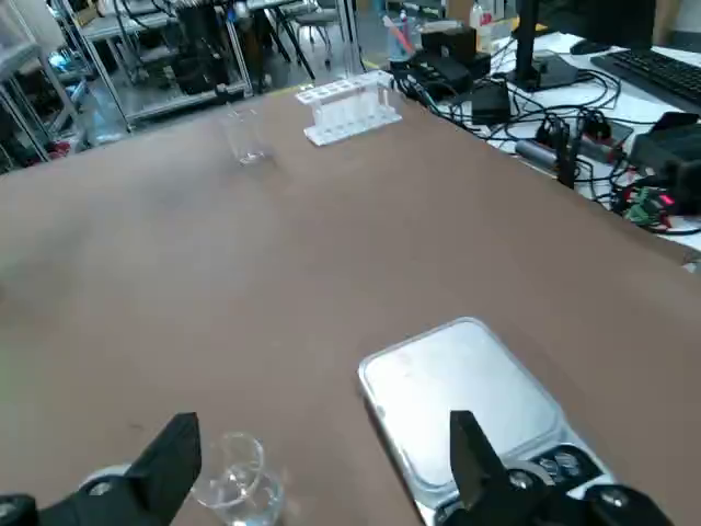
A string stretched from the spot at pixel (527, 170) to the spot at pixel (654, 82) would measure 468 millimeters.
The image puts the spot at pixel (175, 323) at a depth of 579 millimeters.
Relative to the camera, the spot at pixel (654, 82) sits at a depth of 924 millimeters.
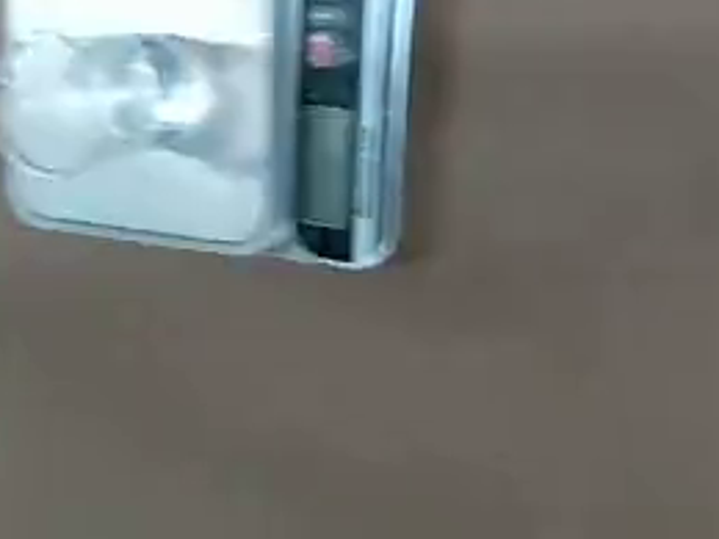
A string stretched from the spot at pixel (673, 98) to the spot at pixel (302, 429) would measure 245 millimeters.
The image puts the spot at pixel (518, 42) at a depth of 449 millimeters.
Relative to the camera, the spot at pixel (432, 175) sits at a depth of 480 millimeters.
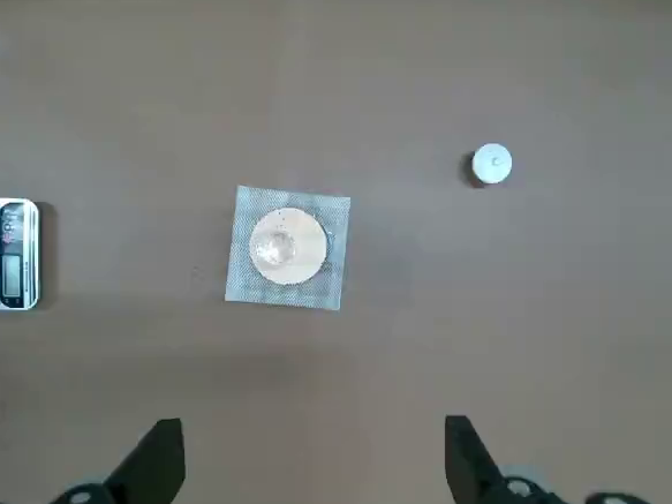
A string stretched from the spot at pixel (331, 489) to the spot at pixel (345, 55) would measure 599 millimeters.
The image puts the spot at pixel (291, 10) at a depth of 609 millimeters.
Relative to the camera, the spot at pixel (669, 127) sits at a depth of 606 millimeters.
